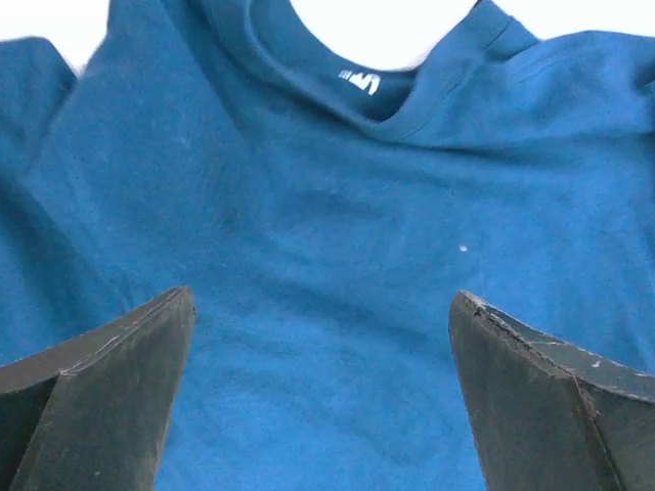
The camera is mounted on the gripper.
Q1. Checking: how far is point x=555, y=389 from my camera right now?
A1. around 82 mm

Q2. Which is farther from the spot the photo was taken from, point x=332, y=352 or point x=16, y=265?
A2. point x=332, y=352

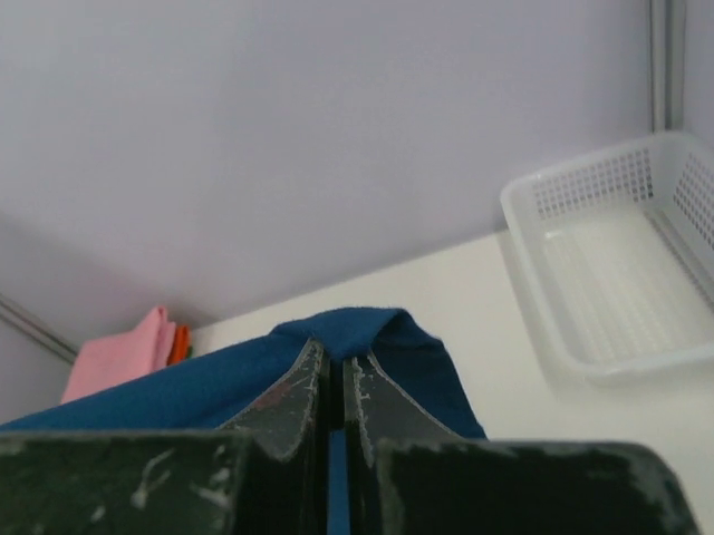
Q3. Checking: how far is point x=161, y=99 from my camera right now?
A3. around 667 mm

Q4. Which is farther from the spot the photo was taken from, point x=267, y=241 or point x=311, y=90?
A4. point x=267, y=241

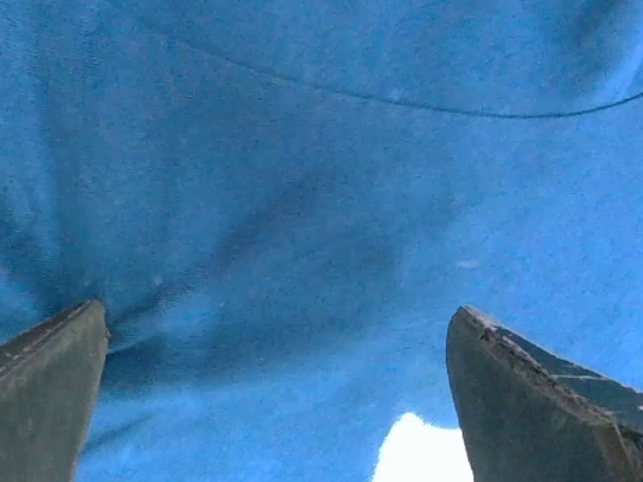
Q5. Checking: how far is point x=497, y=127 from my camera right now?
A5. around 166 mm

Q6. Which is farther from the spot the photo was taken from, point x=239, y=284 or point x=596, y=357?
A6. point x=596, y=357

